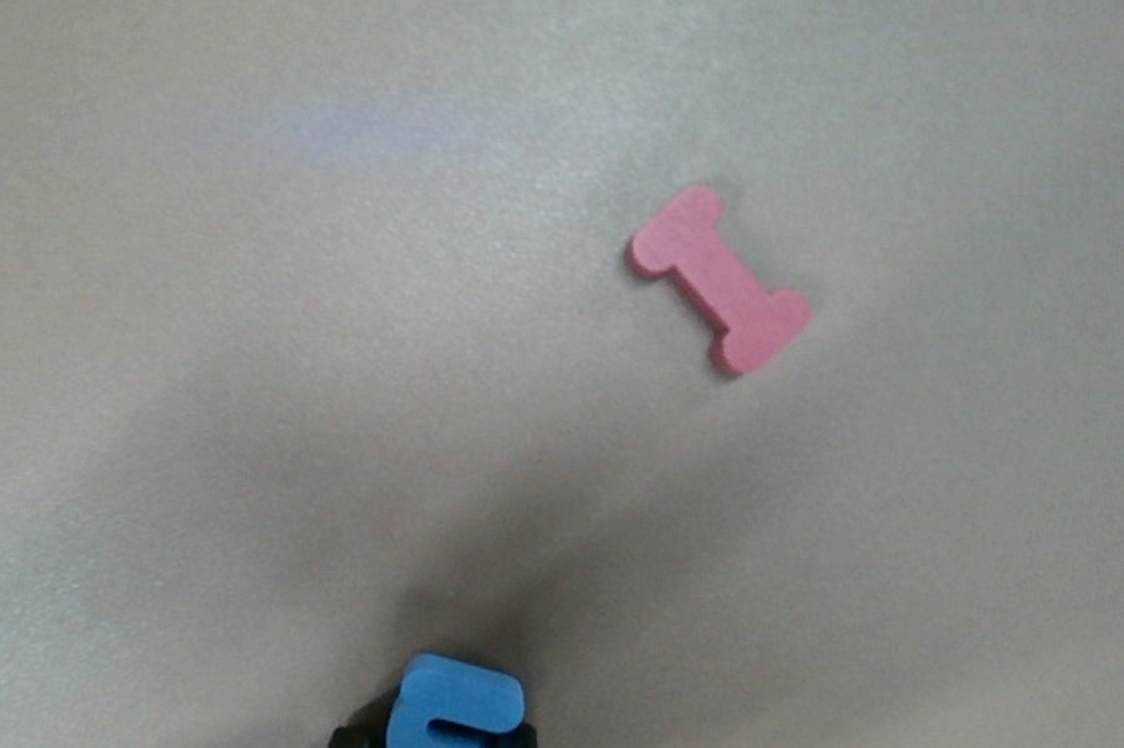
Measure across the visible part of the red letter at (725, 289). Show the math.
Real size ≈ 3.2 cm
Opposite edges: (658, 213), (780, 352)
Size in pixels = √((780 - 658)² + (352 - 213)²) = 185 px
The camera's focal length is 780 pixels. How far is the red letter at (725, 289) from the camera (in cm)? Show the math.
Distance = focal length · real size / size in pixels = 780 · 3.2 / 185 = 13.5 cm
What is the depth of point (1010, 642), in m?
0.150
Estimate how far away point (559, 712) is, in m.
0.155
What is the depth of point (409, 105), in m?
0.133
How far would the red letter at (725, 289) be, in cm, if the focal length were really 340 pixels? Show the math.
Distance = focal length · real size / size in pixels = 340 · 3.2 / 185 = 5.9 cm
